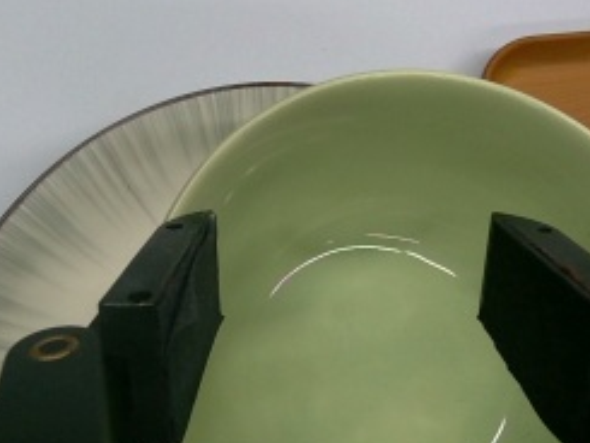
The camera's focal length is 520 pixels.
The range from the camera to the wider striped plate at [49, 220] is 14 cm.
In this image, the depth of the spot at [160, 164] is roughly 16 cm.
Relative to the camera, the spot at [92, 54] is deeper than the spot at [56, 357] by 13 cm.
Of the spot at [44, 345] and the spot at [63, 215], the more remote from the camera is the spot at [63, 215].
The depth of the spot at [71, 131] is 18 cm.
